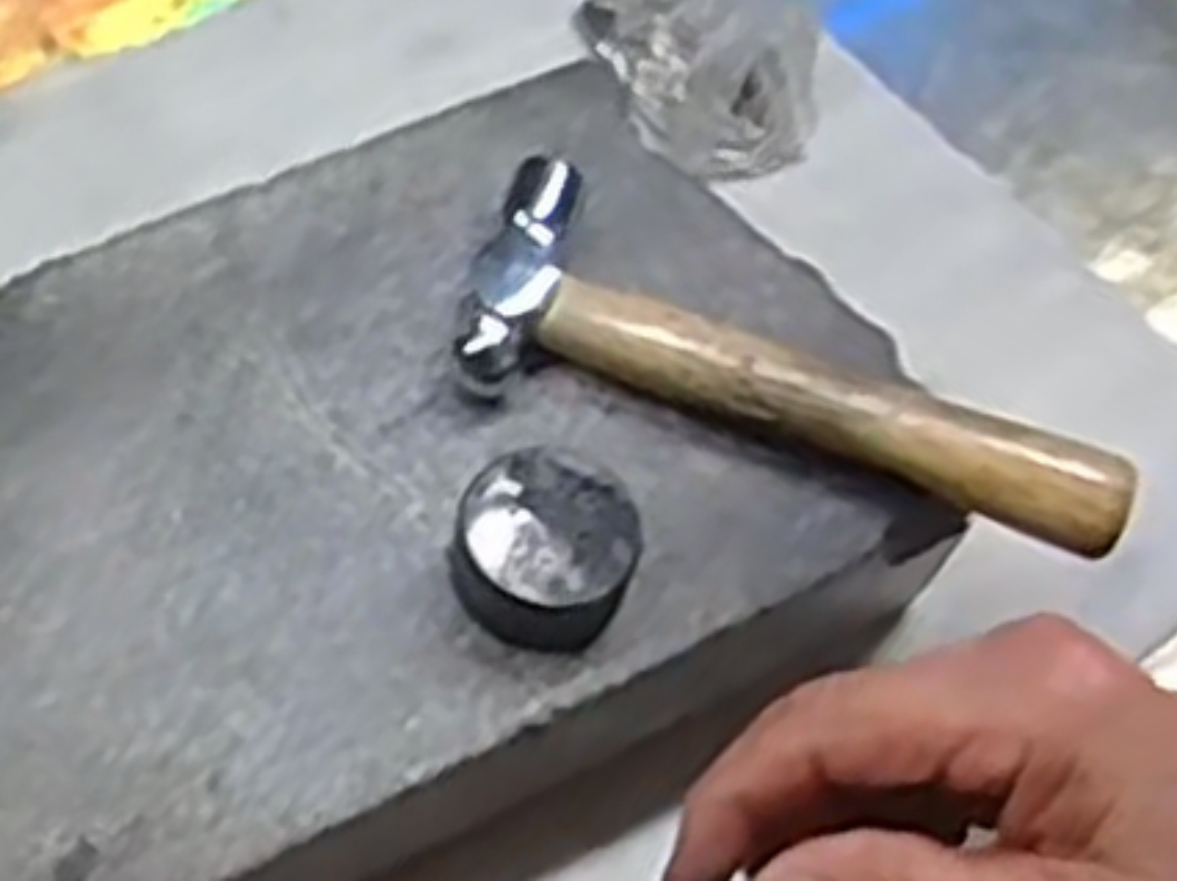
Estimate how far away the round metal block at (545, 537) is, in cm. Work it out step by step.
Opposite edges: (545, 446), (545, 652)
Actual size across the view ≈ 4.4 cm
Size in the image = 652 − 446 = 206 px
Focal length ≈ 1880 px
Depth = focal length × actual size ÷ size in the image = 1880 × 4.4 ÷ 206 = 40.2 cm
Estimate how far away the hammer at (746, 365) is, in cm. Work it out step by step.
Opposite edges: (483, 244), (1108, 555)
Actual size across the view ≈ 15.8 cm
Size in the image = √((1108 − 483)² + (555 − 244)²) = 698 px
Depth = focal length × actual size ÷ size in the image = 1880 × 15.8 ÷ 698 = 42.6 cm
